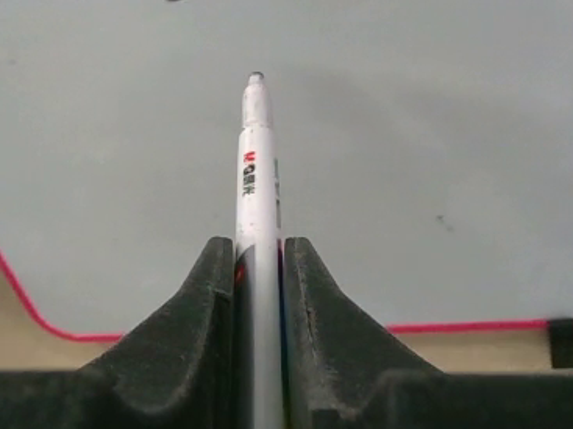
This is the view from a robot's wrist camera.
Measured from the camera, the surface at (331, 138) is 0.276 m away.
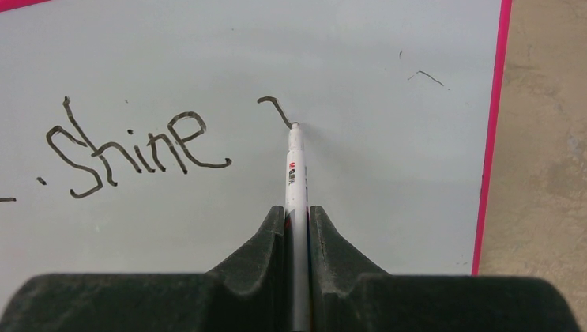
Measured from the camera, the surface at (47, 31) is 0.169 m away.
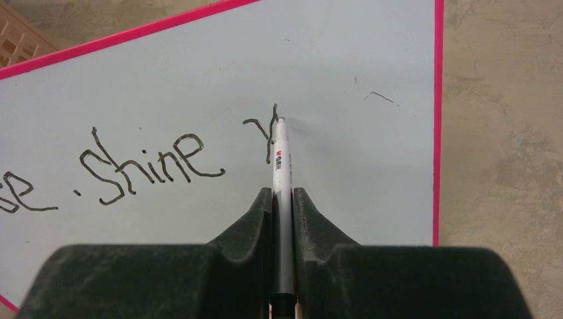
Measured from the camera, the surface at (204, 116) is 0.199 m away.
